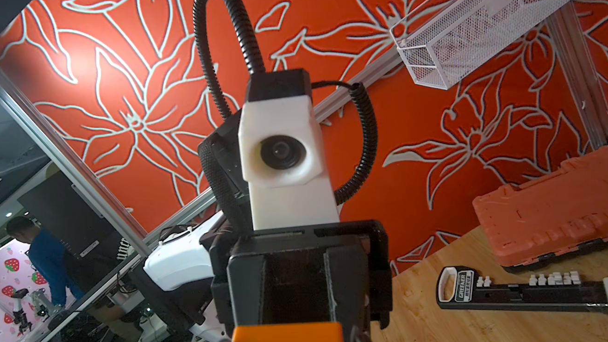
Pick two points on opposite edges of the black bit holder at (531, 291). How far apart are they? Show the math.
Physical size ≈ 6.1 cm
Edge pixels: (531, 311), (532, 274)
Apparent size = √((532 - 531)² + (311 - 274)²) = 37 px
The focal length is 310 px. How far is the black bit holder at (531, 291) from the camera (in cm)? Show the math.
Depth = focal length · physical size / apparent size = 310 · 6.1 / 37 = 51.1 cm
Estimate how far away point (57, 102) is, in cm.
66.1
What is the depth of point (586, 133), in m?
0.734
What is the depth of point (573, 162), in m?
0.633
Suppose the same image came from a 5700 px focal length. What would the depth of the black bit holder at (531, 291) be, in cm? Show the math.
Depth = focal length · physical size / apparent size = 5700 · 6.1 / 37 = 939.7 cm
